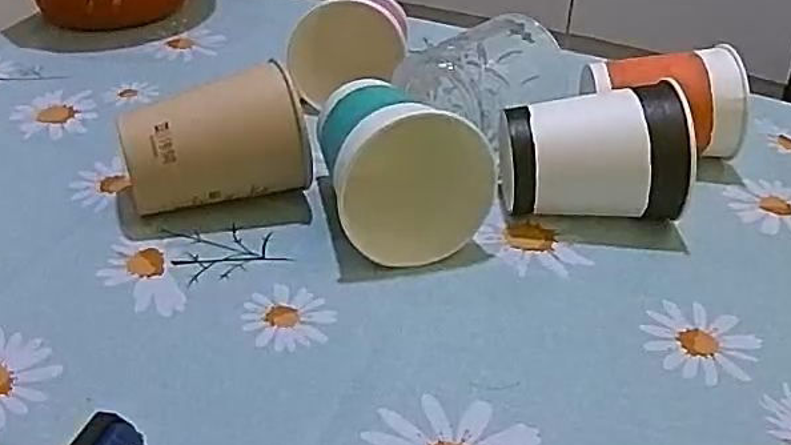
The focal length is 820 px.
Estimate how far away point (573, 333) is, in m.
0.350
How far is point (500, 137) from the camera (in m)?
0.421
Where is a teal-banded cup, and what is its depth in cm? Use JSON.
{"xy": [408, 169], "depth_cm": 35.8}
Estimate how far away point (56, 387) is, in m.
0.284
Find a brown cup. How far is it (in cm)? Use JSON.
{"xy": [229, 139], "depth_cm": 37.5}
